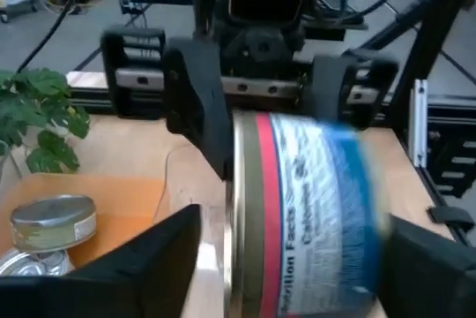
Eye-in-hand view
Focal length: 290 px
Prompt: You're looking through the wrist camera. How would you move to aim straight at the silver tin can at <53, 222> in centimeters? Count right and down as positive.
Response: (-22.2, +11.1)

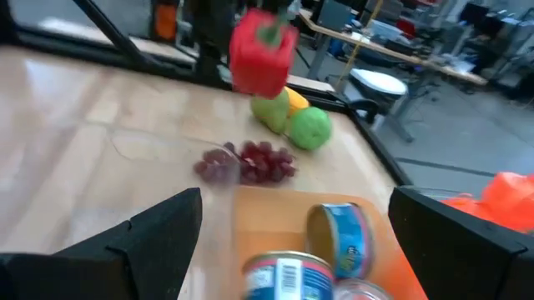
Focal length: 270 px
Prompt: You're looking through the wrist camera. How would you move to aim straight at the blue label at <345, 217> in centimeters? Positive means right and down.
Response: (+6.9, +10.6)

